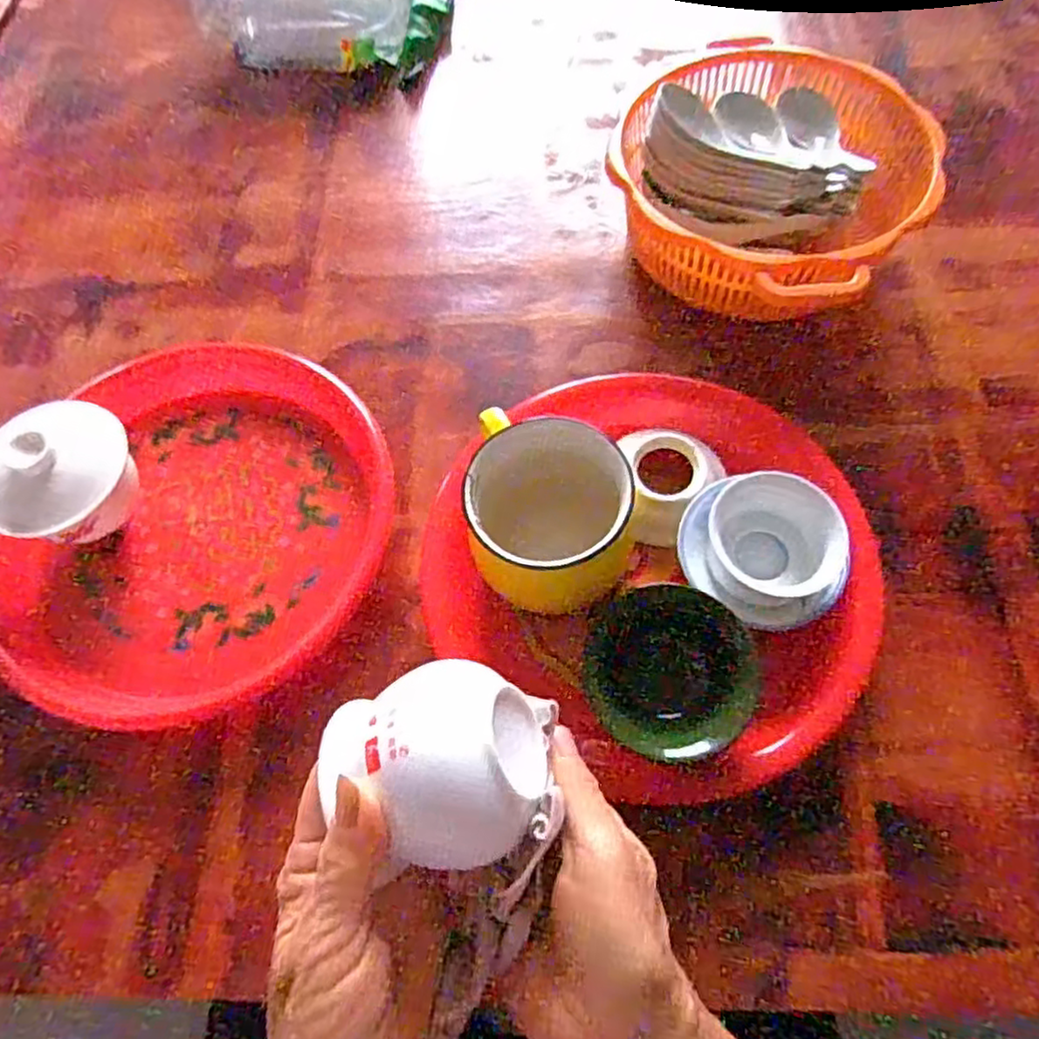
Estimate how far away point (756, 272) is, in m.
0.459
